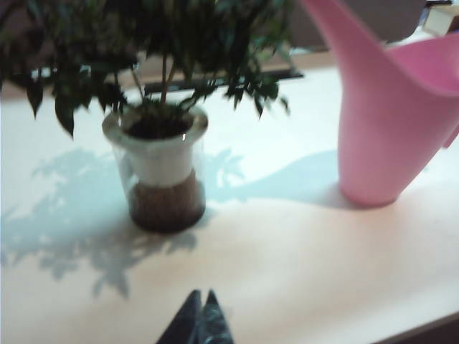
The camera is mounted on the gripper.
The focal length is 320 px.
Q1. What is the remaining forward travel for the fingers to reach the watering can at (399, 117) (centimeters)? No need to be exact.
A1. 26

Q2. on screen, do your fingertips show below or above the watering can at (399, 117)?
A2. below

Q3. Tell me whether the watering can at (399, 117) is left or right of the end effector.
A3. right

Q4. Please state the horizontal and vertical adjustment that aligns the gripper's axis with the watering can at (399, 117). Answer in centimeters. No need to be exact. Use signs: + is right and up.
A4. 18, -4

